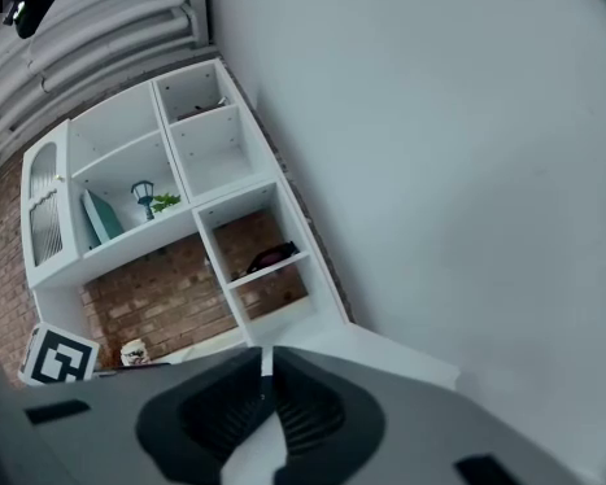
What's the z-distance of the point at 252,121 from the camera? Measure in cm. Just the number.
60.2
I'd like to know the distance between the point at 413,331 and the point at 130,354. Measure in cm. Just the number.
97.0
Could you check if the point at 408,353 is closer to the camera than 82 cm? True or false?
true
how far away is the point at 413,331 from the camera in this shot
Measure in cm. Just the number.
58.9
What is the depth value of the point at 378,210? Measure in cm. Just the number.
55.7
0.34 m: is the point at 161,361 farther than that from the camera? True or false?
true
